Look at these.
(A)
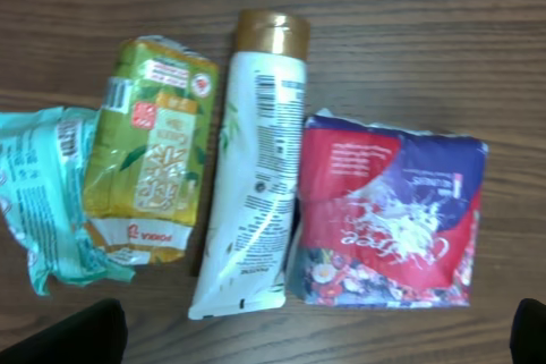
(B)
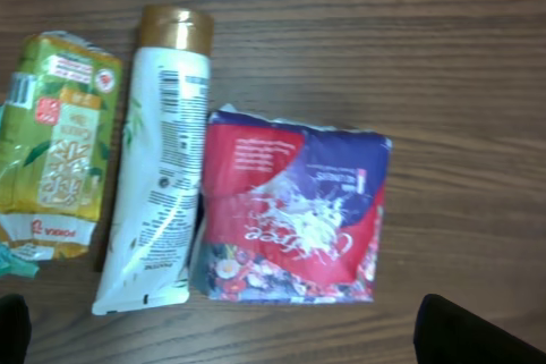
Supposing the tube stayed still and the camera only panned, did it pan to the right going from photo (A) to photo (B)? Yes.
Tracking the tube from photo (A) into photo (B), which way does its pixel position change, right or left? Left.
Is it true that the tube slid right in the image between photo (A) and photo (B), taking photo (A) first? No.
